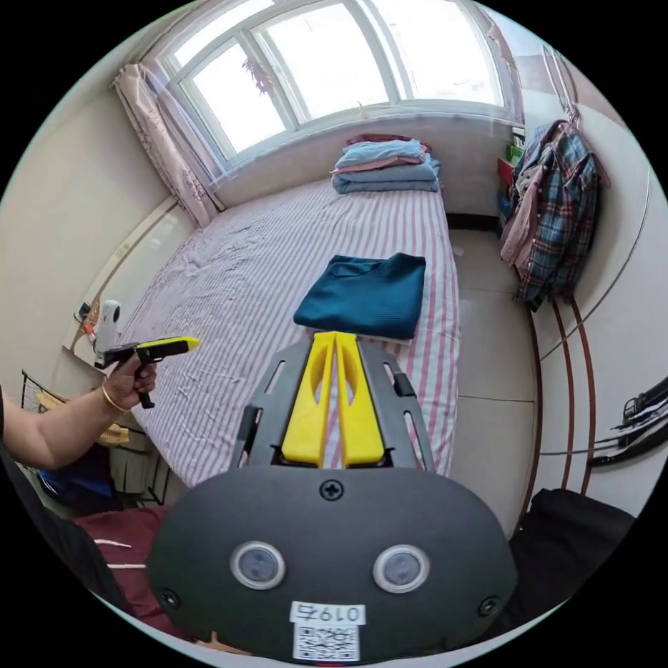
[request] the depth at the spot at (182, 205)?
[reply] 1.661m
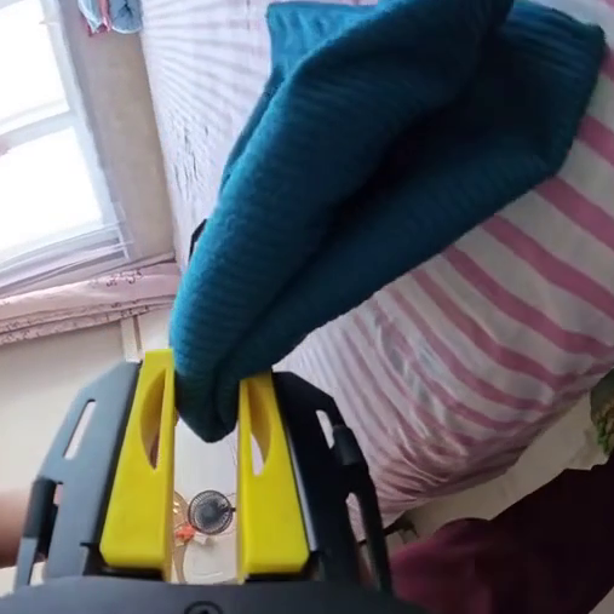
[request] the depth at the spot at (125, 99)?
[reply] 1.639m
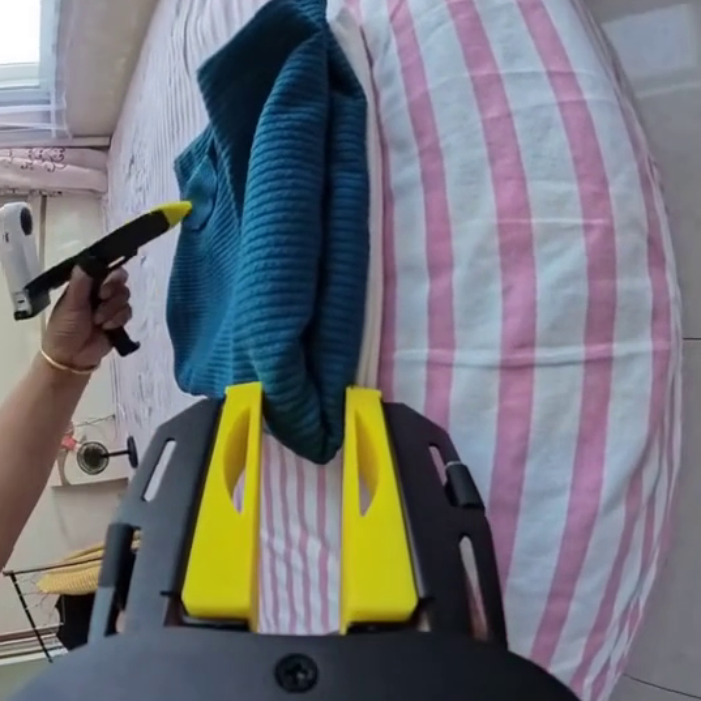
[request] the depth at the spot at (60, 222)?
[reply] 1.889m
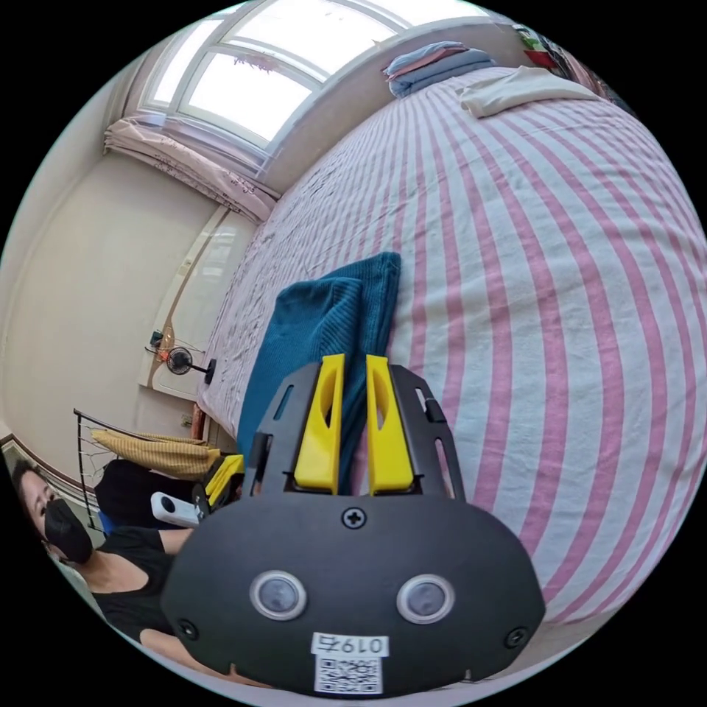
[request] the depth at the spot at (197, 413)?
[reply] 1.271m
